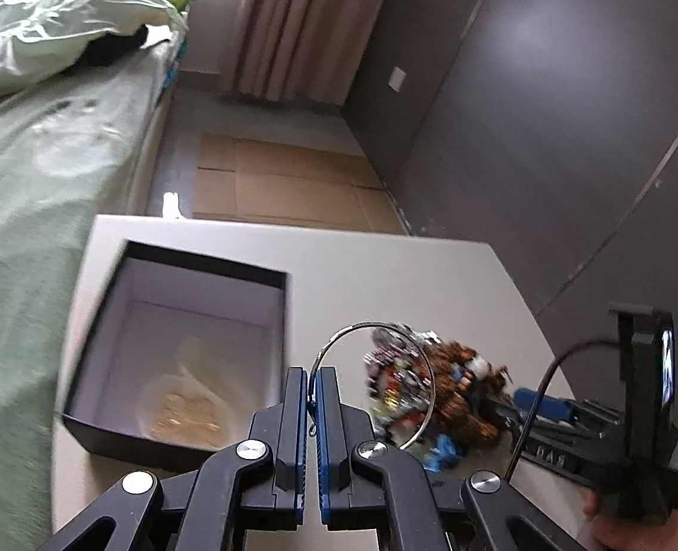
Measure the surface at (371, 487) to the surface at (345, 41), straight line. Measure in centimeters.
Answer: Straight line: 172.4 cm.
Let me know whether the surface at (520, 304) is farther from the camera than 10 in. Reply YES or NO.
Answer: YES
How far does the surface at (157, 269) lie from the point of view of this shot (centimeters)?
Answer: Its depth is about 20.5 cm.
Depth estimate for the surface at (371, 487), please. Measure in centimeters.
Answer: It's about 7.0 cm away.
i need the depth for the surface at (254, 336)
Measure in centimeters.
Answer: 24.4 cm.
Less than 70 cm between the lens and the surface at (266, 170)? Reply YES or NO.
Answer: NO
